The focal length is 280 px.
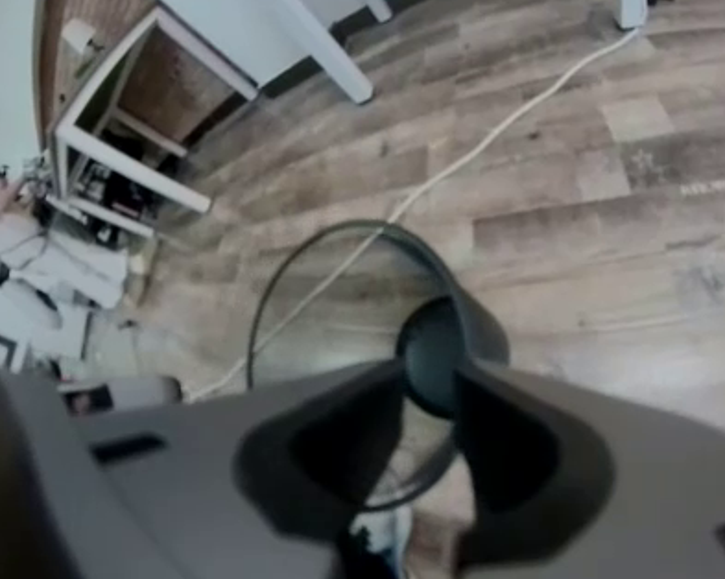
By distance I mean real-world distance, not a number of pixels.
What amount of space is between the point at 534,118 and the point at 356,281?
1.588ft

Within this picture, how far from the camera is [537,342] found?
0.349 metres

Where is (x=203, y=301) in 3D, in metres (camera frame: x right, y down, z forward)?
(-0.589, 0.061, 1.020)

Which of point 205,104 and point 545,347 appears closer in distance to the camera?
point 545,347

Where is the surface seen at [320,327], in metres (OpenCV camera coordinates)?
(-0.092, 0.082, 0.618)

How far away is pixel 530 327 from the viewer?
1.177 feet

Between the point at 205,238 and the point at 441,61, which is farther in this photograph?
the point at 205,238

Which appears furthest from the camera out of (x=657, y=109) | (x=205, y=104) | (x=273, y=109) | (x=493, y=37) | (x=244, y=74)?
(x=205, y=104)

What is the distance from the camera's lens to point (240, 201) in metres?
1.023

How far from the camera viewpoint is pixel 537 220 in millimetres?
369

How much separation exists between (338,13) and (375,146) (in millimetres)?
799

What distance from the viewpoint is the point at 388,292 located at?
526 mm

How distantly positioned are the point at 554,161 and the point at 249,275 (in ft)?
2.756

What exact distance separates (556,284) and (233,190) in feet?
3.938

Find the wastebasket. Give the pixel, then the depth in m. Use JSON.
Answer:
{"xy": [340, 314], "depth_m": 0.589}

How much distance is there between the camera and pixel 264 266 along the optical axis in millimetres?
805

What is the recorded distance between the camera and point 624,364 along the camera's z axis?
0.269 metres

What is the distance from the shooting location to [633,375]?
0.850 feet
